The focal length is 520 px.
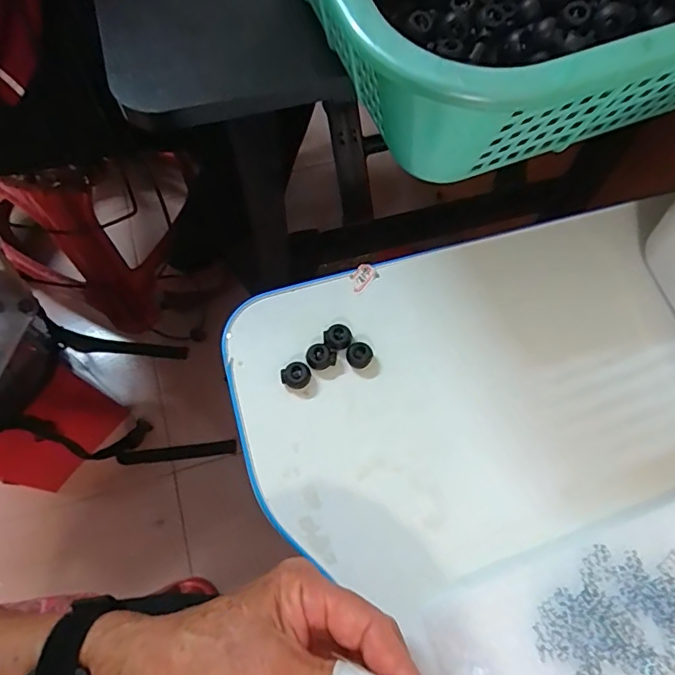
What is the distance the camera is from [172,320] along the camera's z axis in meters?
1.061

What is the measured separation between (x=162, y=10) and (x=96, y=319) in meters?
0.856

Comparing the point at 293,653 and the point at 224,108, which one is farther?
the point at 224,108

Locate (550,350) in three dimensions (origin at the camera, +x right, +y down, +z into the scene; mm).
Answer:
(151, 9, 369)

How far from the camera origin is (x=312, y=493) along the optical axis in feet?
1.069

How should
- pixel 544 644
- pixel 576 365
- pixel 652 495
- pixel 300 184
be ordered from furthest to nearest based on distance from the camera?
pixel 300 184, pixel 576 365, pixel 652 495, pixel 544 644

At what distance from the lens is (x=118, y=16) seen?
0.326 metres

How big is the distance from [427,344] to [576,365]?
4.10 inches

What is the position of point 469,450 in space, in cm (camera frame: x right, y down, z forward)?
(8.6, 7.4, 34.0)

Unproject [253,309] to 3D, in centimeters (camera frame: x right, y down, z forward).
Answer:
(-6.0, -2.0, 37.5)

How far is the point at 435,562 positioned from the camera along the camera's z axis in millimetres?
312

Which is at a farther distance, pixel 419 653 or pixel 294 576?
pixel 419 653

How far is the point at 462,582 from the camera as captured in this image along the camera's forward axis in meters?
0.306

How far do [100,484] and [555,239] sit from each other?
893mm

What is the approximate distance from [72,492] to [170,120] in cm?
85.4

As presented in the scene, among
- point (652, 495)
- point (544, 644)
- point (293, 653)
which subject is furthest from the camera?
point (652, 495)

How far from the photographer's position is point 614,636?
287 mm

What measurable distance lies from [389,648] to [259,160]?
775mm

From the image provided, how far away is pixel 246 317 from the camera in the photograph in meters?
0.371

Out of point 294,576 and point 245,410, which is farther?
point 245,410

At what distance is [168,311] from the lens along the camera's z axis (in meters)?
1.054

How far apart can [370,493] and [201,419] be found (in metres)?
0.724

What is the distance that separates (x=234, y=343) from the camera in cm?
36.0
